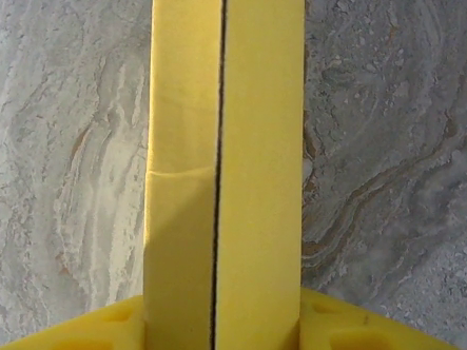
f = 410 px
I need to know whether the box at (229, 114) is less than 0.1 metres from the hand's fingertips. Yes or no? Yes.
